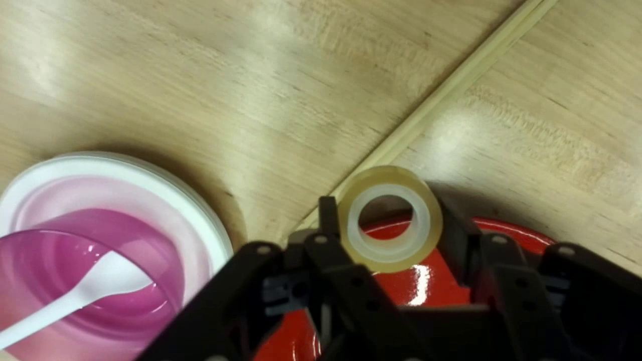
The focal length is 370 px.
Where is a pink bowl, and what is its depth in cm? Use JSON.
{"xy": [50, 252], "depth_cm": 24.5}
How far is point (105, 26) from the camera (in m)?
0.205
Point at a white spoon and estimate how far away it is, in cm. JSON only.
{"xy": [114, 277], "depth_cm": 23.7}
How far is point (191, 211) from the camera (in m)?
0.224
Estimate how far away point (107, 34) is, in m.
0.206
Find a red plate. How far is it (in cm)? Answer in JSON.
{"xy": [422, 286], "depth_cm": 25.9}
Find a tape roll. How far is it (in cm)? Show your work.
Location: (393, 254)
Edge pixels: (384, 166), (396, 271)
Size in pixels = √((396 - 384)² + (271 - 166)²) = 106 px
Actual size ≈ 4.8 cm
Distance = focal length × actual size / size in pixels = 370 × 4.8 / 106 = 16.8 cm
